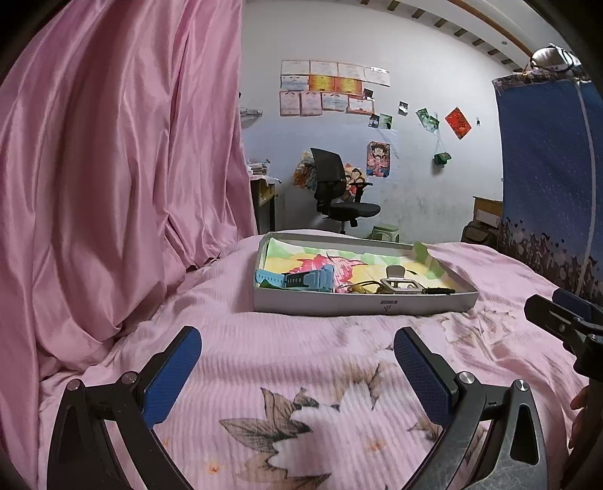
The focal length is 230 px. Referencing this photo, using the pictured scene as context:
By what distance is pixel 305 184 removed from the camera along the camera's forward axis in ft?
7.11

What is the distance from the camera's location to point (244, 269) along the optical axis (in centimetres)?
38.6

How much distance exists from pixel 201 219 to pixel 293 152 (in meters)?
1.55

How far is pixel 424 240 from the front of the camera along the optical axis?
2.34 m

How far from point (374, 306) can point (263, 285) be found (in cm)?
13.4

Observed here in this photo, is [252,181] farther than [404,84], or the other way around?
[404,84]

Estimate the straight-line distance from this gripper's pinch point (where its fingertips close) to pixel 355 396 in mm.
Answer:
71

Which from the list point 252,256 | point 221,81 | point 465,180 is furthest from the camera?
point 465,180

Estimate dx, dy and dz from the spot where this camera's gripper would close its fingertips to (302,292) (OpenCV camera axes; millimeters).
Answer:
(5, -2, 126)

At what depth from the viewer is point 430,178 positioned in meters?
2.12

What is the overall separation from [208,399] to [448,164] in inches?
113.53

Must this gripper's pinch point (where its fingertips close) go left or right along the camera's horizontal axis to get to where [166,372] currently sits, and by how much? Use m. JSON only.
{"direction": "left", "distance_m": 0.050}

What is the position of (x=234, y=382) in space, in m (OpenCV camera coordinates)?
(-0.046, 0.087, 0.149)

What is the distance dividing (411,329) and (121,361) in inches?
15.97

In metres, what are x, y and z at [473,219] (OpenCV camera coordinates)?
(1.472, -0.364, 1.506)

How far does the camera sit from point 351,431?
112mm

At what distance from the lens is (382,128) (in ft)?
6.46

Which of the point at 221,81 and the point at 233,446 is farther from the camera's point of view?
the point at 221,81

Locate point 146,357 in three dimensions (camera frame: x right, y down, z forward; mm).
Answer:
(-158, 98, 189)

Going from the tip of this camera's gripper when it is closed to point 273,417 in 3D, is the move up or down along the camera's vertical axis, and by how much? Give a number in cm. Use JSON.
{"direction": "down", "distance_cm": 6.3}

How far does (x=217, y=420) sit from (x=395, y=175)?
248.6 centimetres

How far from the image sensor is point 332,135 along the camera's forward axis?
2007 mm

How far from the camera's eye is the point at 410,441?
98 mm

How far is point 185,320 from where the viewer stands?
23.2 cm

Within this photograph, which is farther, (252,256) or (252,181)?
(252,181)

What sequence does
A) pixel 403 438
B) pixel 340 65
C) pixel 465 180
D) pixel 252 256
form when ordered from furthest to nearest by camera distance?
pixel 465 180 > pixel 340 65 > pixel 252 256 > pixel 403 438
